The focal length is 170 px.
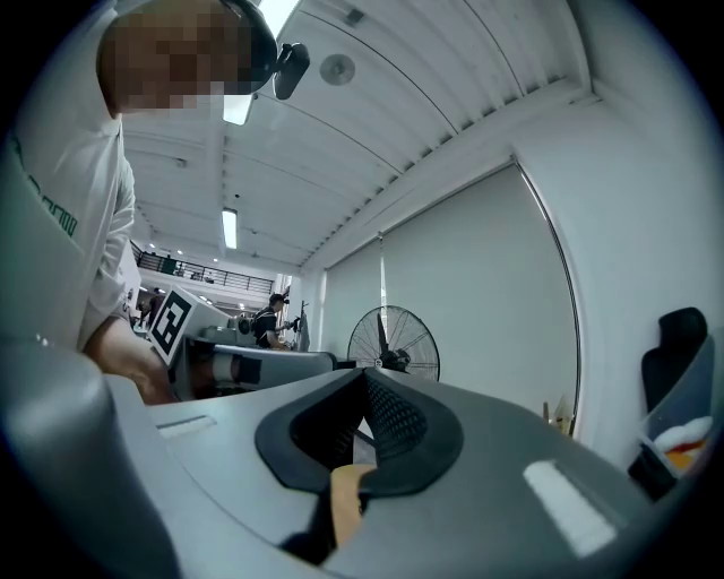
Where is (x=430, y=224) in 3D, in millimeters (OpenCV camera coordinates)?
(672, -647, 1664)

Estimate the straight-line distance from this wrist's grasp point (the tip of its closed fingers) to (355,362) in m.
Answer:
1.111

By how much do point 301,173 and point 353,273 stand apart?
1557 mm

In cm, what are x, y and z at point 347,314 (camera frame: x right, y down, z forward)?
(-27.2, 43.3, 258.7)

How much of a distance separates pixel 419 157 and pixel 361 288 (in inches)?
69.32

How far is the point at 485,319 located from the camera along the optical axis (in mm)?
1104

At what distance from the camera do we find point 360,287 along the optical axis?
2.465 m

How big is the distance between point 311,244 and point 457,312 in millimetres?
2851

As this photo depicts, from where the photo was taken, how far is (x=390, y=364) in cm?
103.9

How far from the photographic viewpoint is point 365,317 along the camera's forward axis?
1.295m

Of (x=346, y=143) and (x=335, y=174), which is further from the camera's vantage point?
(x=335, y=174)

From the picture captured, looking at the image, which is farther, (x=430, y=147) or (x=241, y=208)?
(x=241, y=208)

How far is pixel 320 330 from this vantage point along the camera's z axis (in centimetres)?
323.5

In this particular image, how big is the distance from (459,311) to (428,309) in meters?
0.308

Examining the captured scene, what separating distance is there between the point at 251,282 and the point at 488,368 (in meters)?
6.024

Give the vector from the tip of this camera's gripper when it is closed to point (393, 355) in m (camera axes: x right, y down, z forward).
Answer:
(0.187, 0.401, 0.967)

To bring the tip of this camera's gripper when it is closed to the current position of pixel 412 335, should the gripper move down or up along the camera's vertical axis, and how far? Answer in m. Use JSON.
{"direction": "down", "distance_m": 0.237}

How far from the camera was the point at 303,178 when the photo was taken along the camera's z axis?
5.619 ft

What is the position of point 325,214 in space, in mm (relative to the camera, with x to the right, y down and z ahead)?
(-591, -1059, 2364)

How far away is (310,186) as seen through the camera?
6.027 feet

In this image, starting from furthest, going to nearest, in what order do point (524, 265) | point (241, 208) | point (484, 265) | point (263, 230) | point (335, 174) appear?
1. point (263, 230)
2. point (241, 208)
3. point (335, 174)
4. point (484, 265)
5. point (524, 265)

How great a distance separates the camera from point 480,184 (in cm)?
125.4

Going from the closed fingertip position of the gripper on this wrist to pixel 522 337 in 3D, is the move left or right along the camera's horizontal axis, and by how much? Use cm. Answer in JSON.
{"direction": "right", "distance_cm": 103.7}

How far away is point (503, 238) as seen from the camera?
1069 mm

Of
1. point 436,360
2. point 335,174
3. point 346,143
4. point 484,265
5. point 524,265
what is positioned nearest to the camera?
point 436,360

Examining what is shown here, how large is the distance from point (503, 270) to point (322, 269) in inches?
124.09

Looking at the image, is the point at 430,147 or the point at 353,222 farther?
the point at 353,222
